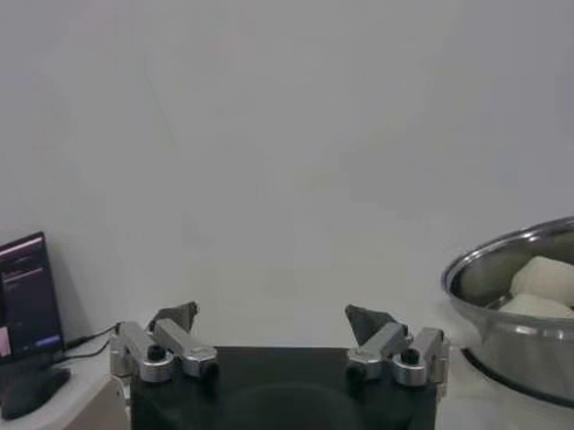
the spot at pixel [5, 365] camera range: 0.742 metres.
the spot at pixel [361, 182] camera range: 0.743 metres.
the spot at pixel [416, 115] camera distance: 0.725 metres.
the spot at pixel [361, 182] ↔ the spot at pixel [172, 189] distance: 0.377 metres.
